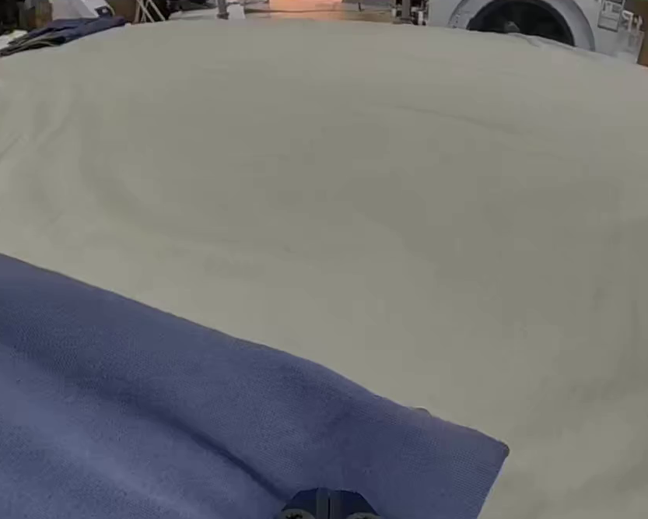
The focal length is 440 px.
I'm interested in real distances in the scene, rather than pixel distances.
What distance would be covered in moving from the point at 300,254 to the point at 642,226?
8.28 inches

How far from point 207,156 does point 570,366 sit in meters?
0.249

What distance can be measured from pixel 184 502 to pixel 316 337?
78 mm

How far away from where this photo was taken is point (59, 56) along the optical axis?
71.4cm

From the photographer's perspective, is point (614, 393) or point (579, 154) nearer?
point (614, 393)

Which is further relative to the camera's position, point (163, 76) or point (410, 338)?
point (163, 76)

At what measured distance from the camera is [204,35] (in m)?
0.734

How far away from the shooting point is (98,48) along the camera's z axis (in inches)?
28.19

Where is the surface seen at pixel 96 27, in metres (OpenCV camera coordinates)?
(-0.573, -0.600, 0.938)

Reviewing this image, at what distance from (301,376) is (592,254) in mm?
171

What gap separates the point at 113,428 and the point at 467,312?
139 mm

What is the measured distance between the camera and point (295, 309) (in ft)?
0.578

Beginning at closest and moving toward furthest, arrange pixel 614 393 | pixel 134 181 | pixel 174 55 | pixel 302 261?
pixel 614 393 < pixel 302 261 < pixel 134 181 < pixel 174 55

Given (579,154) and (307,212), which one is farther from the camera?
(579,154)

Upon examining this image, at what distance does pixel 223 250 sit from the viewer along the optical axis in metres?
0.207

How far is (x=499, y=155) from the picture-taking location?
11.53 inches

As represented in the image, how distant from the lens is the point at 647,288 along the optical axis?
0.185 m

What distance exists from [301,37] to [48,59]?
49.7 cm

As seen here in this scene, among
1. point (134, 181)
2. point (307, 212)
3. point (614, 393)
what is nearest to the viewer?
point (614, 393)

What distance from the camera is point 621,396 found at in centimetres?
13.9

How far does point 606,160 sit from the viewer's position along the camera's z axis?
30.0cm

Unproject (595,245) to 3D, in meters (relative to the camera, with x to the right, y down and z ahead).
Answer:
(0.147, -0.010, 0.211)

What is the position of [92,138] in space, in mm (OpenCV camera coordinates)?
(-195, -105, 334)
